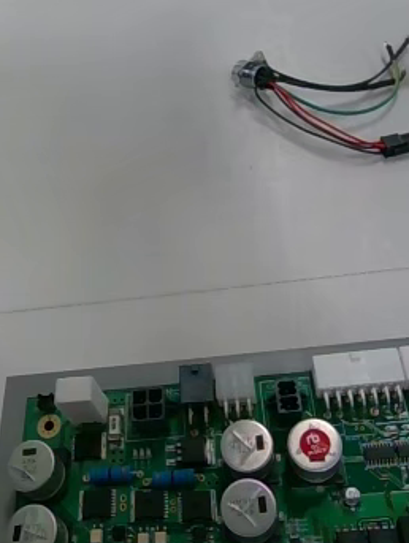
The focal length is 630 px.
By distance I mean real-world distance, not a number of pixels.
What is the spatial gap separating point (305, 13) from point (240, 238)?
0.941ft

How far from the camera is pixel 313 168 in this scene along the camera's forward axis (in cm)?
48.5

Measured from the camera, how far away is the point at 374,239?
0.438 meters

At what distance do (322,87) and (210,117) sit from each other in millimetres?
98

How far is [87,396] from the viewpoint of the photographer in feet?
0.743

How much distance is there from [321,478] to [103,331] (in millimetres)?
231

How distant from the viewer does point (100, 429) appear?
0.242 m

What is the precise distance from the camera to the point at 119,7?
0.657 metres

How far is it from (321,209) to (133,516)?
0.293 metres

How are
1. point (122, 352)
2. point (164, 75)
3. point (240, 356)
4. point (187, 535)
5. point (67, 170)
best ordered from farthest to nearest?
point (164, 75)
point (67, 170)
point (122, 352)
point (240, 356)
point (187, 535)

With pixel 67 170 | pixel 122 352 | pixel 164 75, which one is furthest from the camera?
pixel 164 75

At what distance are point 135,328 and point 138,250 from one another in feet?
0.216

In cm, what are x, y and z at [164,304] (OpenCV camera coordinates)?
(-2.8, 2.2, 42.8)

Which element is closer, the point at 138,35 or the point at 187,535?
the point at 187,535

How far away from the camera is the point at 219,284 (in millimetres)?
432

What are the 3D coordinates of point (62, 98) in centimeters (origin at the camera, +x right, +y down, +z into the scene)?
(-13.4, -16.4, 57.7)

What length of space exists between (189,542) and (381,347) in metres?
0.099

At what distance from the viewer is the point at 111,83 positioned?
58.0 cm

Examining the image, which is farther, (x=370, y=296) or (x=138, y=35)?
(x=138, y=35)

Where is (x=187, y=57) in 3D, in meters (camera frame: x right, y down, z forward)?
(-0.016, -0.206, 0.589)

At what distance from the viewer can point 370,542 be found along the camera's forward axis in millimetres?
210

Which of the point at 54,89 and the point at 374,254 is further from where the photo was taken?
the point at 54,89

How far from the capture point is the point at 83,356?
41.1 centimetres
